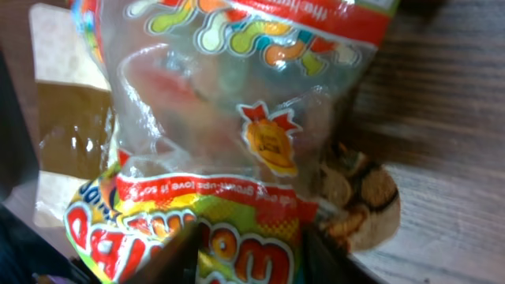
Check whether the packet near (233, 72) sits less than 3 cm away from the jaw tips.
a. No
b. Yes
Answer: a
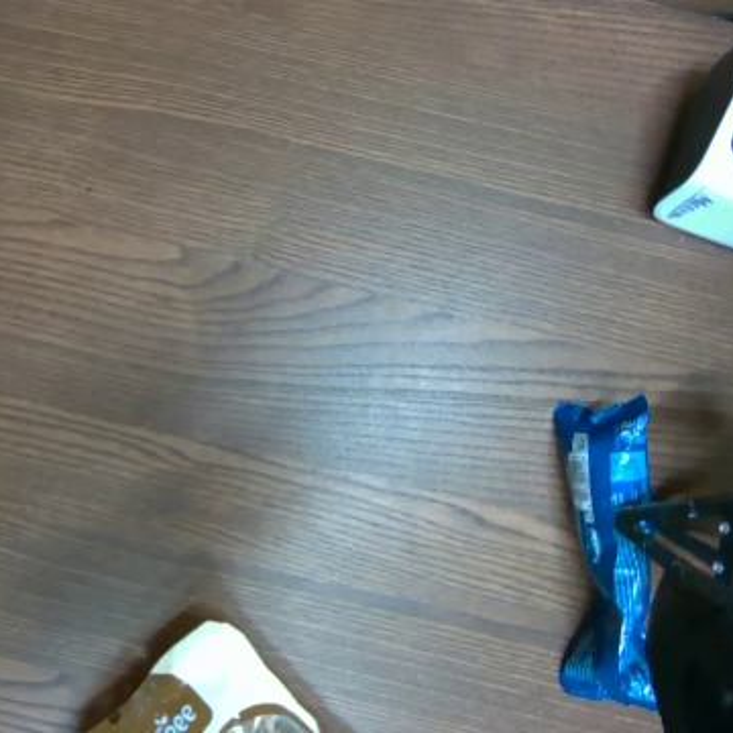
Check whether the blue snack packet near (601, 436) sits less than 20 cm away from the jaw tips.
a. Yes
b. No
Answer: b
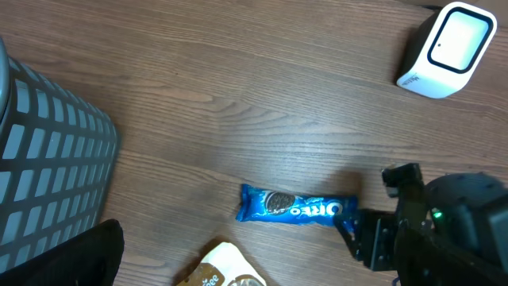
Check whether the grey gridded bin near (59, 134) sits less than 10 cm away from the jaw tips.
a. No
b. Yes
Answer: a
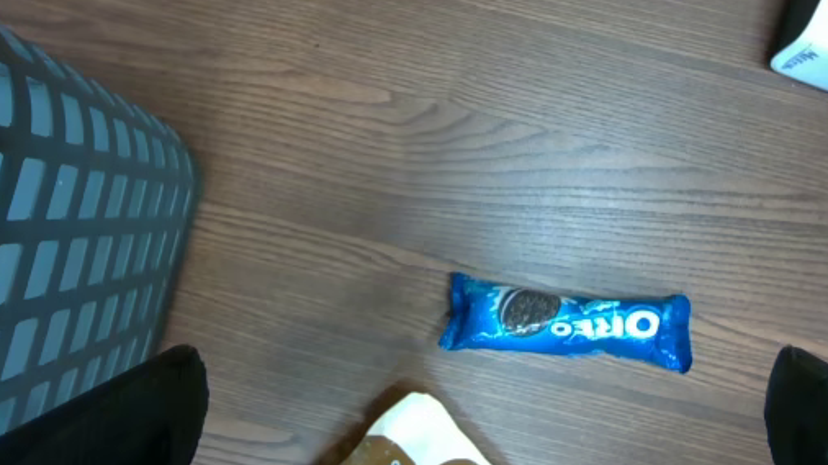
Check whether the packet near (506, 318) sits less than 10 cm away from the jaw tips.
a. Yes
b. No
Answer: b
